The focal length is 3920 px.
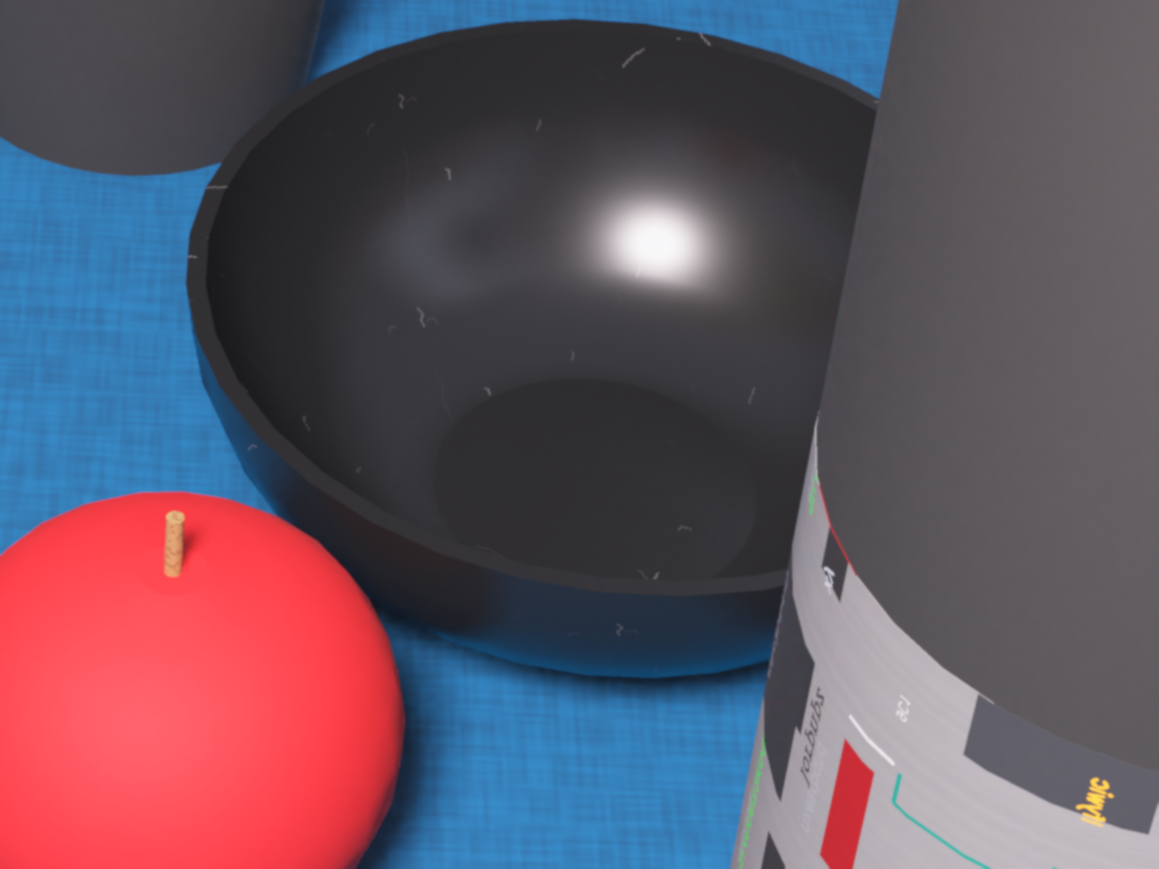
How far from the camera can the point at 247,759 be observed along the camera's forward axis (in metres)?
0.525

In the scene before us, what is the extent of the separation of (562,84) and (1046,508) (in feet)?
0.955

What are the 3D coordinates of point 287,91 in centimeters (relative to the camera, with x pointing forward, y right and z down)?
(69.9, -5.2, -6.1)

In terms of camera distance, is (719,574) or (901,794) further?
(719,574)

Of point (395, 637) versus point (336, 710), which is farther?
point (395, 637)

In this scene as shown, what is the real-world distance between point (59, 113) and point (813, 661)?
28.9 centimetres

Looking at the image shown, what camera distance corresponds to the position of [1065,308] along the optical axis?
0.368 m

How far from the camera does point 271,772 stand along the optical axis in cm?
52.7

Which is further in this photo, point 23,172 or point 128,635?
point 23,172

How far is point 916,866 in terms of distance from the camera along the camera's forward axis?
0.423 m

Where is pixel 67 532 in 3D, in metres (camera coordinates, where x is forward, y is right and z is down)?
(0.544, -0.071, 0.014)

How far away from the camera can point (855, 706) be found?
0.421 meters

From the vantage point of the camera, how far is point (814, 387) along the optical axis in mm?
655

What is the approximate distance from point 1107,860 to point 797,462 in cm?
24.4

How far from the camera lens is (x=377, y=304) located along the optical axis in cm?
65.2

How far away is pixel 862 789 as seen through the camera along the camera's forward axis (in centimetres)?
42.5

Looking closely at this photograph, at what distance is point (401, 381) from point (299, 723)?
13.0cm
